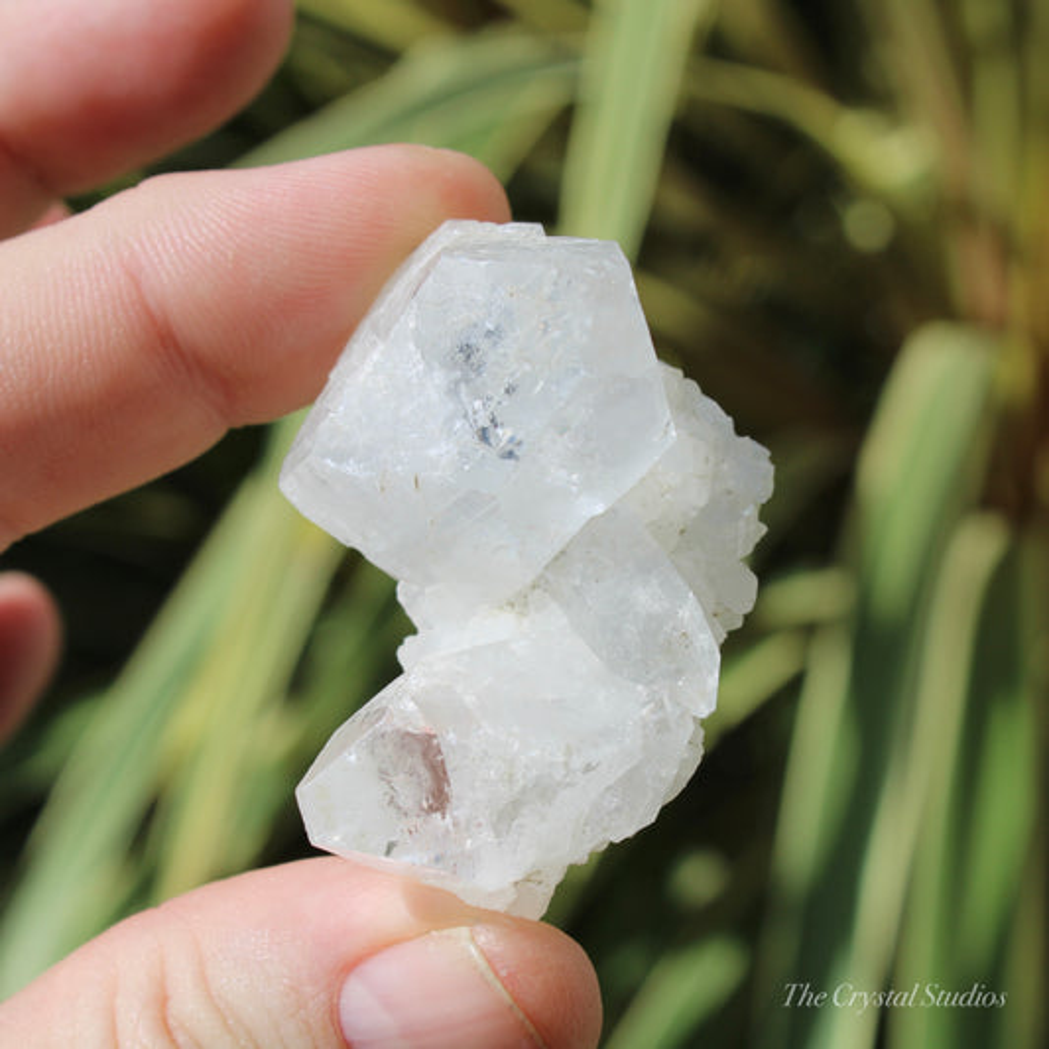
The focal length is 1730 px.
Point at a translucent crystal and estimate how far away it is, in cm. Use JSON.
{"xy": [524, 559], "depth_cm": 11.7}
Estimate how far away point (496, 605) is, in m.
0.120
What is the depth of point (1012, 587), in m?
0.173
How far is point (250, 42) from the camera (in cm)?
16.1
